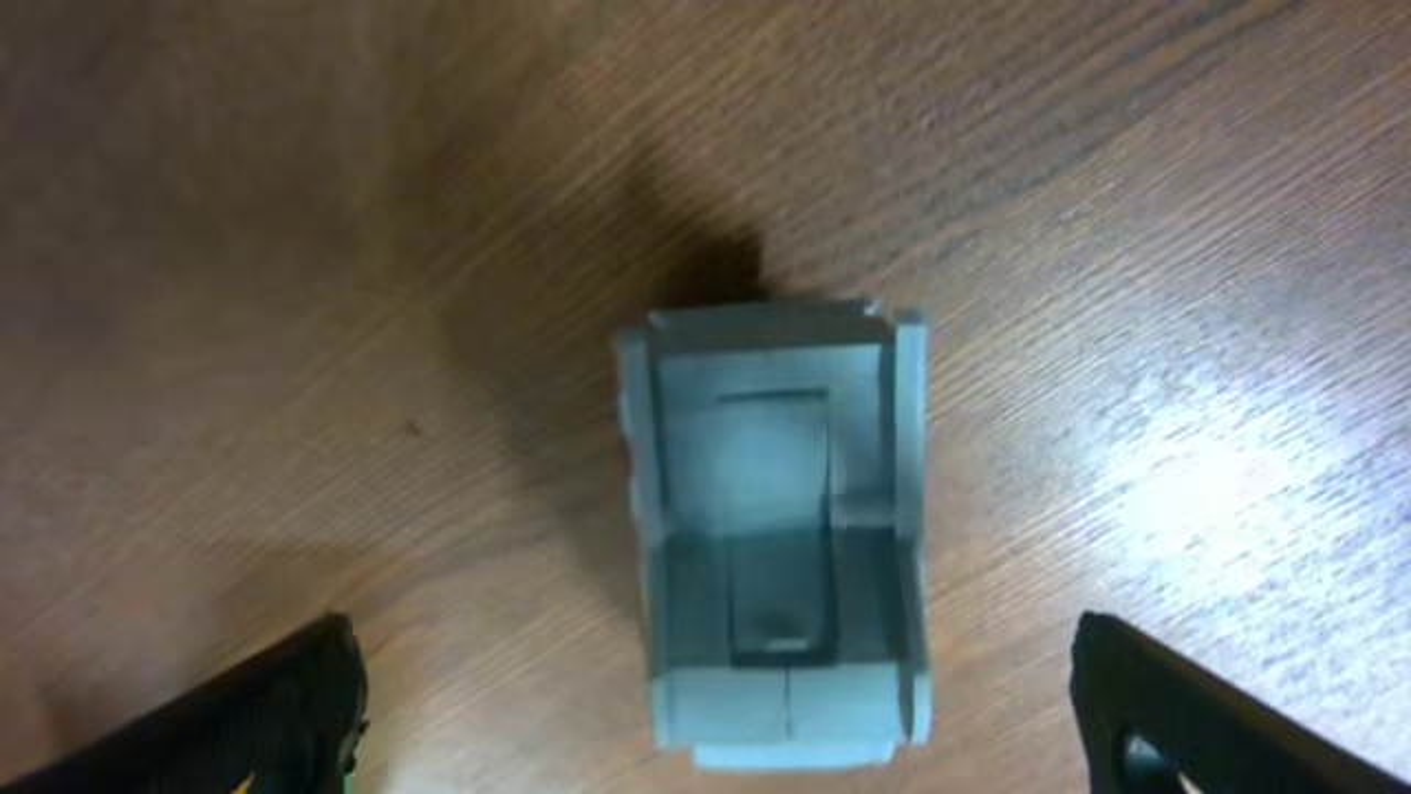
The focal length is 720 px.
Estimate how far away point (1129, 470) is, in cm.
17.8
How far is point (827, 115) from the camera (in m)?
0.158
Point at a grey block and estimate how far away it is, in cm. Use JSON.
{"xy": [772, 404], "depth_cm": 11.3}
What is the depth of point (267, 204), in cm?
17.0
